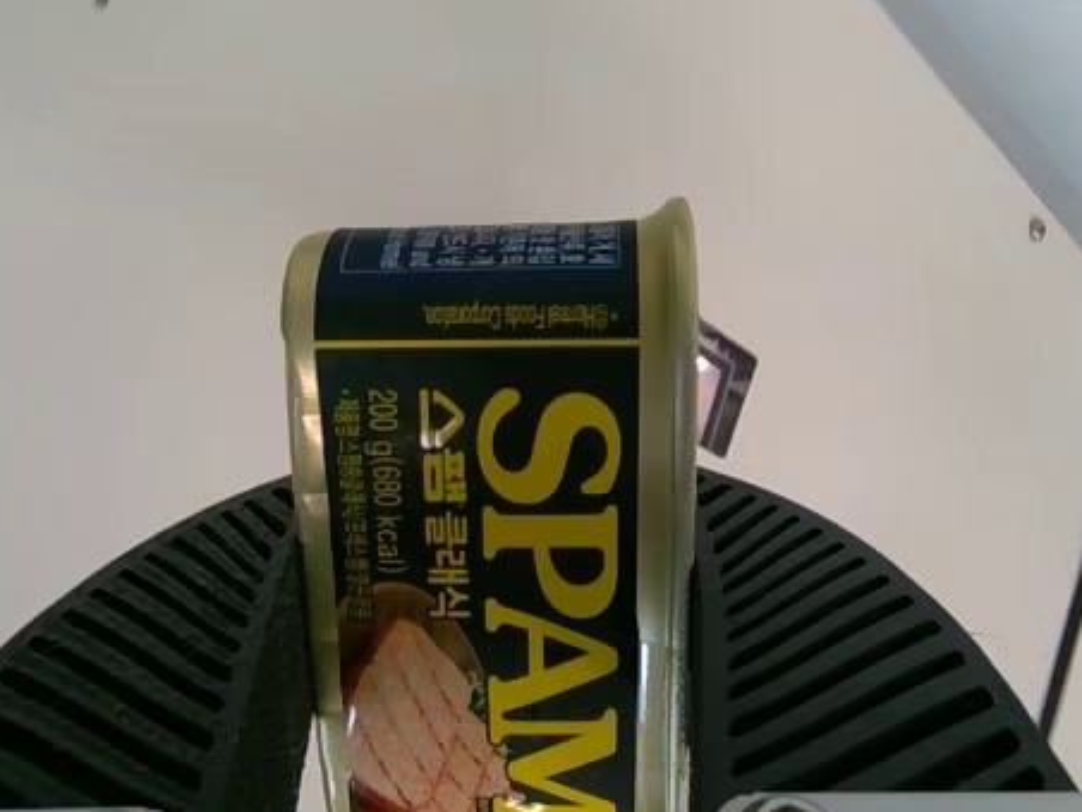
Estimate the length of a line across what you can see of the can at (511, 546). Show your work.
Real size ≈ 4.7 cm
Edges: (302, 546), (690, 546)
Size in the image = 690 − 302 = 388 px
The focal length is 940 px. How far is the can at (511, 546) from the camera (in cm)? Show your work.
Distance = focal length × real size / size in the image = 940 × 4.7 / 388 = 11.4 cm
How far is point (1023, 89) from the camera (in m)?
0.549
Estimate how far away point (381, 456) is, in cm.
10.9
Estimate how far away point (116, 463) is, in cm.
28.0
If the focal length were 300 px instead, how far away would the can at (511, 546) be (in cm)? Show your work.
Distance = focal length × real size / size in the image = 300 × 4.7 / 388 = 3.6 cm
